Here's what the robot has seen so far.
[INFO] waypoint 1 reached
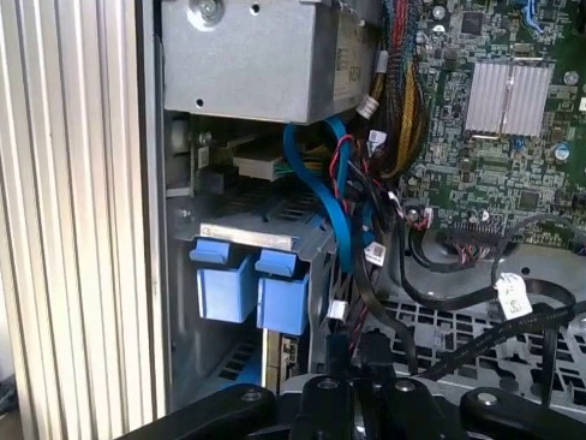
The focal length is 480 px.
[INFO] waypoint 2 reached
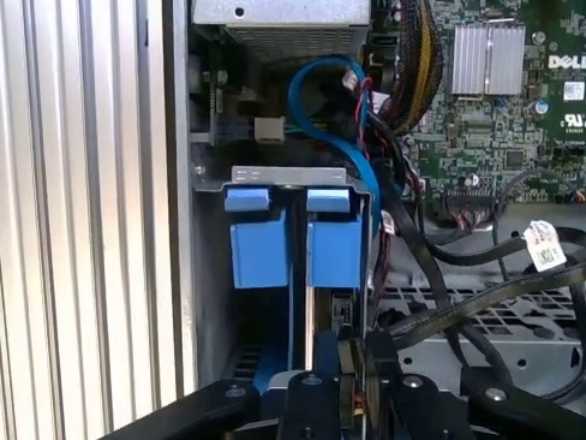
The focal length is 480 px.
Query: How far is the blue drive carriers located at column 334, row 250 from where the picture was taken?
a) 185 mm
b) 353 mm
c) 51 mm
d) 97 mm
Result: a
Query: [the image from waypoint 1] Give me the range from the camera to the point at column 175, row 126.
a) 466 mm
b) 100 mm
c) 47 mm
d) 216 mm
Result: d
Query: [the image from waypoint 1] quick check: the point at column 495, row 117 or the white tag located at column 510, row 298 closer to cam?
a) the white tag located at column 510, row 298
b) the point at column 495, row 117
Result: a
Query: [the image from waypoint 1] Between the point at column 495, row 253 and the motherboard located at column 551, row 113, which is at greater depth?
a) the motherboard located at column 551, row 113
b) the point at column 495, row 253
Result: b
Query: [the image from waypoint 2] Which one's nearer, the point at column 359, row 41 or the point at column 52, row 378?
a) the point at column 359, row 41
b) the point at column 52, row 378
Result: a
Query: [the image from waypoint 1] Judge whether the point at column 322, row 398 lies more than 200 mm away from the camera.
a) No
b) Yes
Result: a
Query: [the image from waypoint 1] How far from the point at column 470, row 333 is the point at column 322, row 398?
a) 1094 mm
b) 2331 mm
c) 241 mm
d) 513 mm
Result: c
